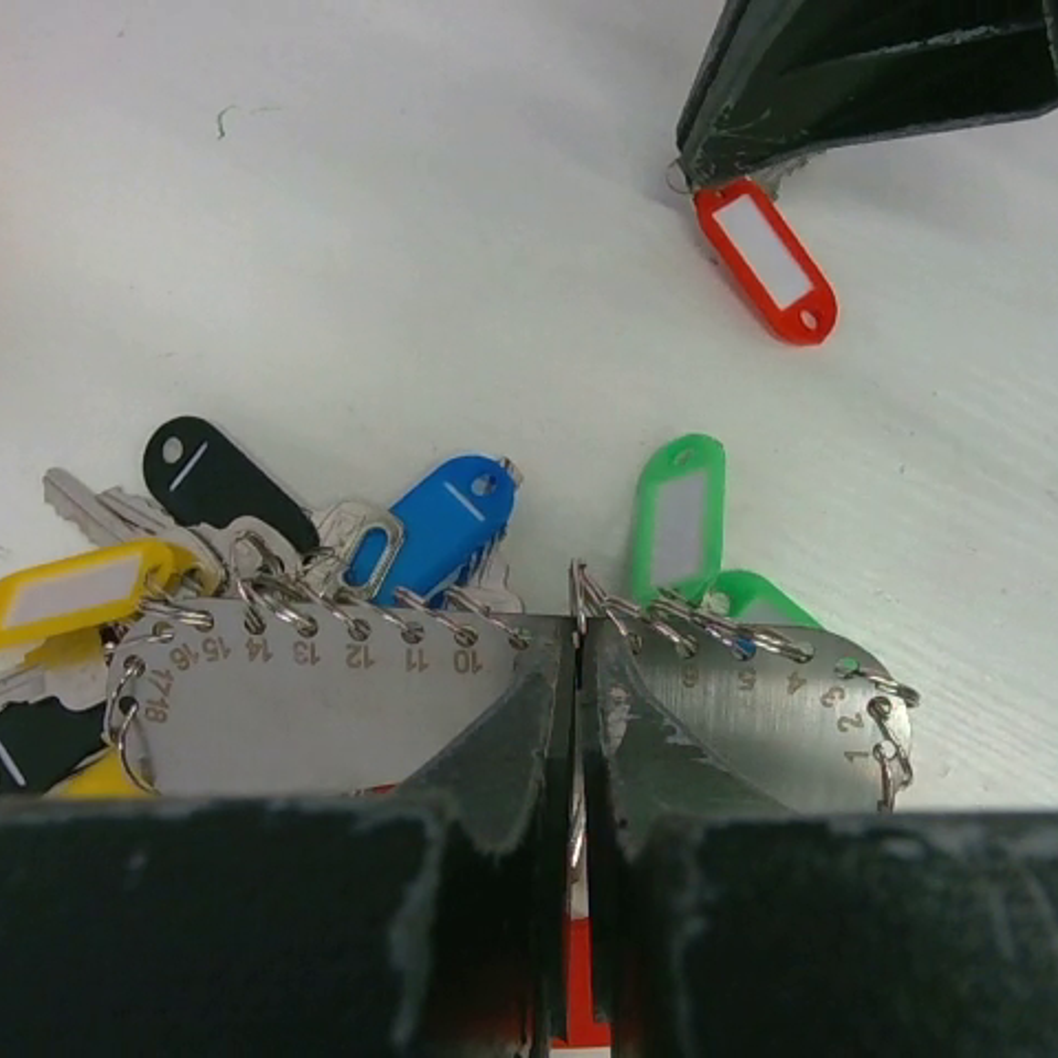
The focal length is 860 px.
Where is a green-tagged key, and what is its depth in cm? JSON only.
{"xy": [684, 474], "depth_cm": 20.0}
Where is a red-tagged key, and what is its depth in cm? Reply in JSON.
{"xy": [779, 274], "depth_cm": 21.6}
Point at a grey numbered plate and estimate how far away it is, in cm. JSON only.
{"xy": [278, 710], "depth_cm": 15.9}
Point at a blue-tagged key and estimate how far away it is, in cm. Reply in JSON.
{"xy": [455, 512], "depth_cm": 19.5}
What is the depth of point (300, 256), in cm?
21.8
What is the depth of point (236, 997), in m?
0.029
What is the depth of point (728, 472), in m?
0.208
